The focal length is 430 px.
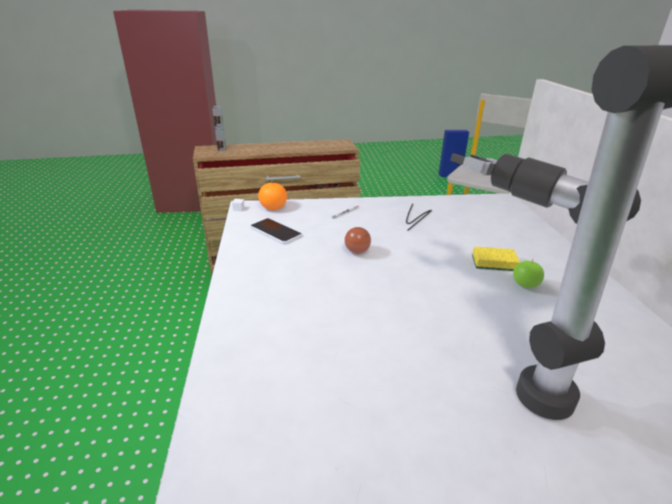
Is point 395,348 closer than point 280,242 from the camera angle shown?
Yes

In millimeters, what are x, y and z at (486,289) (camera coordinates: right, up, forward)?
(331, -82, 943)

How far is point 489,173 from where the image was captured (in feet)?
2.424

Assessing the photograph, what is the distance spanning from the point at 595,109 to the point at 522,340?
61.3 cm

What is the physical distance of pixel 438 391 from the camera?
2.274ft

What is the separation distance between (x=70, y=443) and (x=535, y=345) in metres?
1.523

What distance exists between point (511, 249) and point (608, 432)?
1.611ft

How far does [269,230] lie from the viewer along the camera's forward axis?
1.149 m

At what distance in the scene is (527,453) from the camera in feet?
1.967

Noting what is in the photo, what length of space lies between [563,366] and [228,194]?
1.885 meters

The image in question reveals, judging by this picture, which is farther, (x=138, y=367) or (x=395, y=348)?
(x=138, y=367)

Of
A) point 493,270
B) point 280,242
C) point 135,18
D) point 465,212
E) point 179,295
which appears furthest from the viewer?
point 135,18

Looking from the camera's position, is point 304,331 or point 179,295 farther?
point 179,295

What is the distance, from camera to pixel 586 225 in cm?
53.0

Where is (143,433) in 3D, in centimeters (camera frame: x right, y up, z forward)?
(-66.6, -62.5, 148.2)

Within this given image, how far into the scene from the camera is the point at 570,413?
2.112 feet

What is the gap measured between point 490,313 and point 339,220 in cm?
51.6

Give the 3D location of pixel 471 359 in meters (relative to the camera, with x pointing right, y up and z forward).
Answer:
(0.239, -0.190, 0.755)

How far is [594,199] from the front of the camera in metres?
0.514

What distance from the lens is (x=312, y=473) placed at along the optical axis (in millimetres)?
569

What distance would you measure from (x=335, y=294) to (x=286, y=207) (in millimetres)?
471

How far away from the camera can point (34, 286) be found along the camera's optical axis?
2.216 metres

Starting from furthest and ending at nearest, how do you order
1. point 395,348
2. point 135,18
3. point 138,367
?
1. point 135,18
2. point 138,367
3. point 395,348
